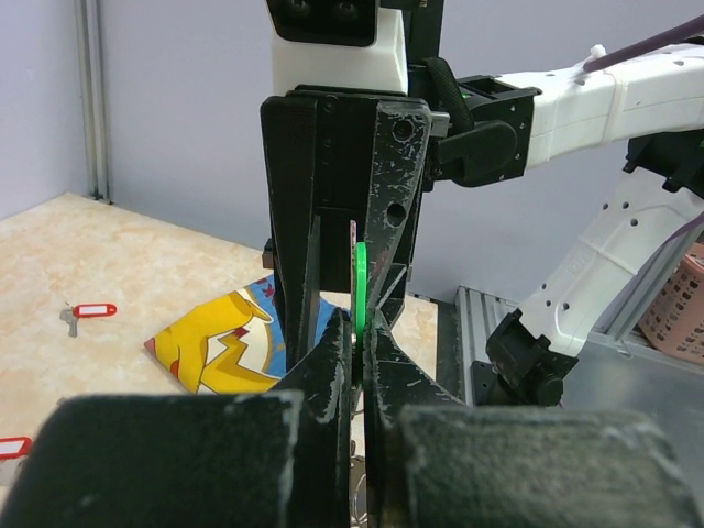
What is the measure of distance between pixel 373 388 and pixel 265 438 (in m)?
0.053

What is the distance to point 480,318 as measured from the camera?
2.446 ft

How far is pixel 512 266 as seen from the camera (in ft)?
2.568

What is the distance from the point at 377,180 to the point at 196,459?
0.146 m

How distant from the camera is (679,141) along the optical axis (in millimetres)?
353

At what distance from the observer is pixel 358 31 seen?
16.6 centimetres

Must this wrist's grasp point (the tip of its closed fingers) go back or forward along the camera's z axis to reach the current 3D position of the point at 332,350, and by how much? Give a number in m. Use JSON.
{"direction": "back", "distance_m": 0.043}

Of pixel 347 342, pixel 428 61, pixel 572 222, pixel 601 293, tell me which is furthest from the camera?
pixel 572 222

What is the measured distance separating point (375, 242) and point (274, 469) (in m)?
0.140

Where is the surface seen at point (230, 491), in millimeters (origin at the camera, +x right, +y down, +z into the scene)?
(-9, 16, 30)

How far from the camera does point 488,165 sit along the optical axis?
27.0cm

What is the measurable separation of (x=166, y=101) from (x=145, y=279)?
33.4cm

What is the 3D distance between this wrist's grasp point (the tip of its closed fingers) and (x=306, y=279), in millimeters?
32

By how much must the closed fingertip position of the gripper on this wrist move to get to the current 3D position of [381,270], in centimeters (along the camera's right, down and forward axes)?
(0.8, -1.7, 1.8)

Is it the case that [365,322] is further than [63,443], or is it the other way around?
[365,322]

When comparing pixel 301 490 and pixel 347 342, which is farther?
pixel 347 342

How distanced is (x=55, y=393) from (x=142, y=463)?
515 millimetres

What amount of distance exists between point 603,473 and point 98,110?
0.925 meters

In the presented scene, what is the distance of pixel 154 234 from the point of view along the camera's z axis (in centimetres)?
73.2

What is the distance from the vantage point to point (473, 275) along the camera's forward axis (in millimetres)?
803

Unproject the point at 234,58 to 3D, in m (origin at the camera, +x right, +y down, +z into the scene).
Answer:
(-0.201, -0.336, 0.698)

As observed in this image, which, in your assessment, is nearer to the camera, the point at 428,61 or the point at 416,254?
the point at 428,61

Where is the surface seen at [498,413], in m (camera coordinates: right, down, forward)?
(0.011, 0.012, 0.033)

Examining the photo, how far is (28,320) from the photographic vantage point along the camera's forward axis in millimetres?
508

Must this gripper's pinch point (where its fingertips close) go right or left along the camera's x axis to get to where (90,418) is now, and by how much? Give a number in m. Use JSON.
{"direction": "left", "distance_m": 0.022}

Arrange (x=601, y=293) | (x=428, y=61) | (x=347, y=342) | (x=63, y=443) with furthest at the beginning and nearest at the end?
(x=601, y=293) > (x=428, y=61) > (x=347, y=342) > (x=63, y=443)

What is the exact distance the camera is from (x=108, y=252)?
658 millimetres
